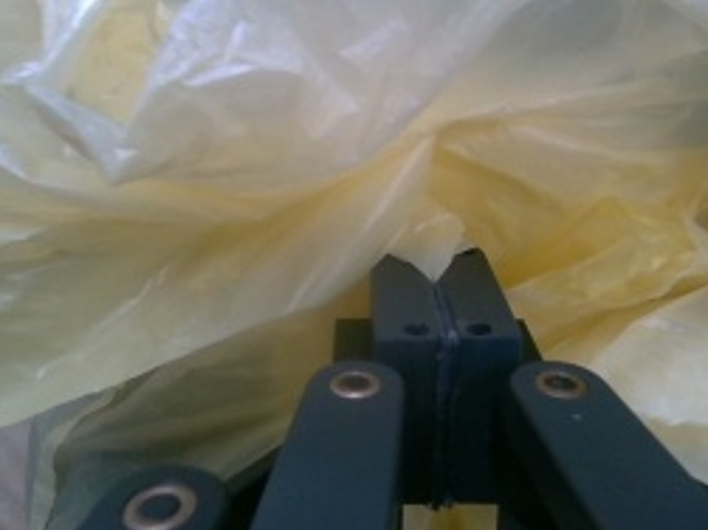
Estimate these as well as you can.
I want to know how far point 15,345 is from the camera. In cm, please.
10.7
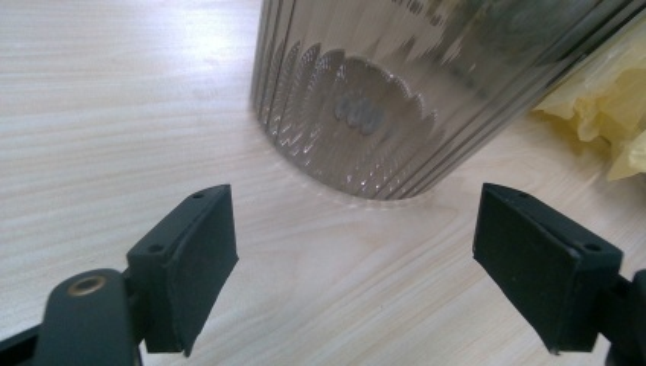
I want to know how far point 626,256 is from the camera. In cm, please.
29.3
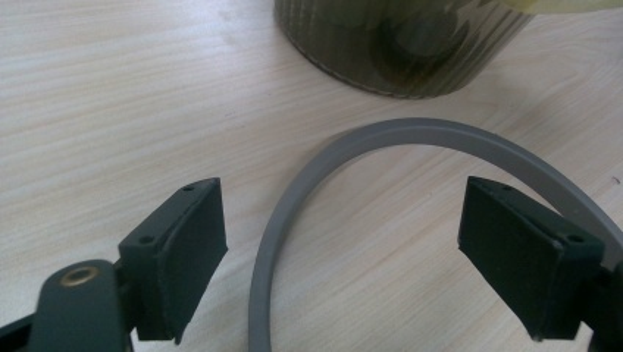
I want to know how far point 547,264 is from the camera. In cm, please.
6.7
